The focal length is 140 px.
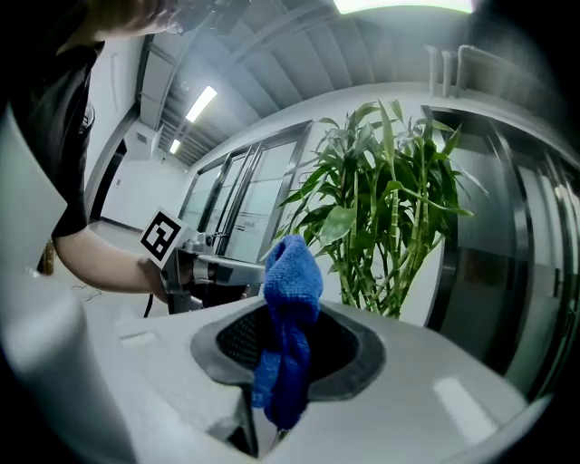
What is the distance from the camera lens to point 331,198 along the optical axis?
93.8cm

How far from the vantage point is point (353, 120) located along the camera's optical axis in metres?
0.373

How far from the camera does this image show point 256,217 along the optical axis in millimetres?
1448

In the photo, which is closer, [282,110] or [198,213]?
[282,110]

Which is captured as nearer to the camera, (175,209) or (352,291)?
(352,291)

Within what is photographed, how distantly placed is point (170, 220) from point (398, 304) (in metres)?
0.510

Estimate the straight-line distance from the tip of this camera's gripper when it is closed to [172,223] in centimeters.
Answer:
16.2

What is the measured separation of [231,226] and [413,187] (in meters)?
1.769

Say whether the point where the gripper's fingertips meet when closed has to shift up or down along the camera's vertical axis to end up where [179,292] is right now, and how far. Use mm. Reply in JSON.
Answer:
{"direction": "down", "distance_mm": 22}

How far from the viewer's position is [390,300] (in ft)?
0.968

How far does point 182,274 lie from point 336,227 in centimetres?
23.6

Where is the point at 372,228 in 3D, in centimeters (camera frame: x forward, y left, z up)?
(30.6, -19.7, 0.5)

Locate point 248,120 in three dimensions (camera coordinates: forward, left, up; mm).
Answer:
(2287, 869, 2246)

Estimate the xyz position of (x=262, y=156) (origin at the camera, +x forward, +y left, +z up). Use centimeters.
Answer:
(178.4, 41.2, 106.1)

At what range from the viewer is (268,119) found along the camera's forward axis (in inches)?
79.31

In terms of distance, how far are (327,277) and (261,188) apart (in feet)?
4.027

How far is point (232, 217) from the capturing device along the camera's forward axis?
1.697 meters

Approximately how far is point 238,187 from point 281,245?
6.449 feet

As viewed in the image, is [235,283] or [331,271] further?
[331,271]

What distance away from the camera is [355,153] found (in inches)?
11.76

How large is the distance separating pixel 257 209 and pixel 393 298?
55.32 inches

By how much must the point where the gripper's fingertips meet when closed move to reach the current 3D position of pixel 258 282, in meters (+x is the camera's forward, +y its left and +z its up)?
(0.080, 0.040, -0.021)

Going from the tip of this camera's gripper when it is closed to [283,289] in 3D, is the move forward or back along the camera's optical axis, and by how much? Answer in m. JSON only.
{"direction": "back", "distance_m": 0.035}

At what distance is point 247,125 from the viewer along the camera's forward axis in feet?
7.920

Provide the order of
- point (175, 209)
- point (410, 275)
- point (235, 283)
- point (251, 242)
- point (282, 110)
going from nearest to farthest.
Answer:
point (235, 283) < point (410, 275) < point (251, 242) < point (282, 110) < point (175, 209)

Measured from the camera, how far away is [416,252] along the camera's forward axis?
28.1 centimetres

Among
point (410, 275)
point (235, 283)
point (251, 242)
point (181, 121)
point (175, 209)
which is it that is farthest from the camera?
point (175, 209)
